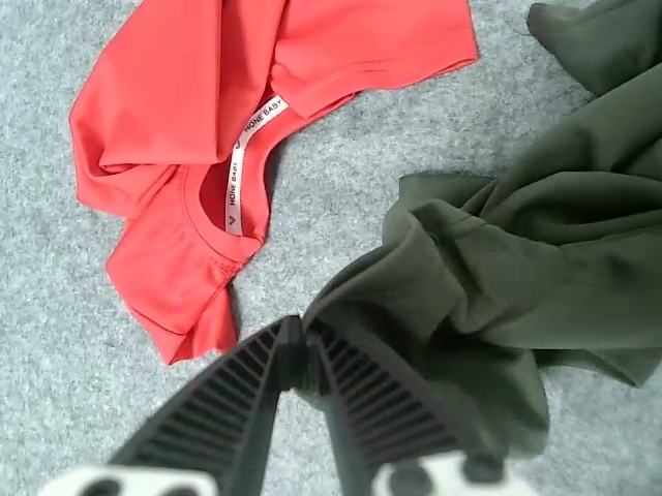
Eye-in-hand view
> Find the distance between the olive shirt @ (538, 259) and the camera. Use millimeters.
roughly 181 mm
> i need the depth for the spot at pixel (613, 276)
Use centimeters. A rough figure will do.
roughly 18 cm
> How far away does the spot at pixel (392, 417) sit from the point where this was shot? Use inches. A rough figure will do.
roughly 4 in
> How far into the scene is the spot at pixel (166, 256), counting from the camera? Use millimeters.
roughly 263 mm
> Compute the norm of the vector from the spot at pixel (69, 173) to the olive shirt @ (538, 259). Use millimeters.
roughly 298 mm
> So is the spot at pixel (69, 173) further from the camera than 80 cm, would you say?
no
